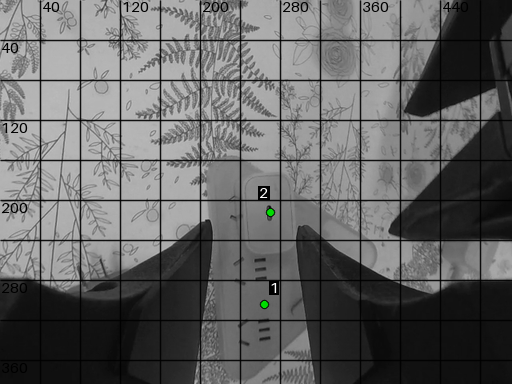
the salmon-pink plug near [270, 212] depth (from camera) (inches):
6.5
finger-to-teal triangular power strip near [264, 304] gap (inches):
3.3
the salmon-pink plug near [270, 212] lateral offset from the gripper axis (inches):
0.3 to the right
